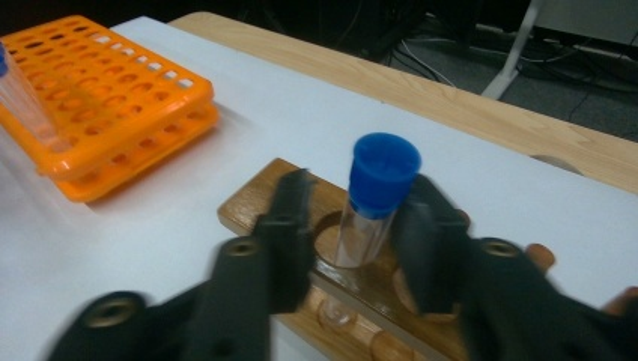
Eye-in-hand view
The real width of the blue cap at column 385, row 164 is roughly 1.2cm.
